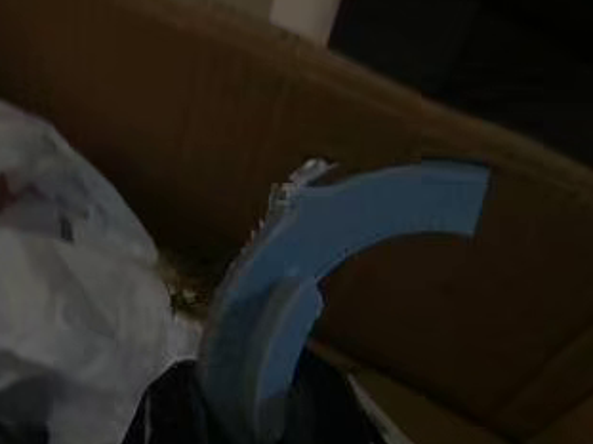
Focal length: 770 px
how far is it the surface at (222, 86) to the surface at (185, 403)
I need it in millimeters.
255 millimeters
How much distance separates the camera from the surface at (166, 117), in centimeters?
34.5 centimeters
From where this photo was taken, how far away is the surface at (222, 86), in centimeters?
32.5 centimeters
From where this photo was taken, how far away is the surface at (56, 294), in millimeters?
278 millimeters
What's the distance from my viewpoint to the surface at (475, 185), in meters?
0.092 meters
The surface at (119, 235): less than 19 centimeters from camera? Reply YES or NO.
NO
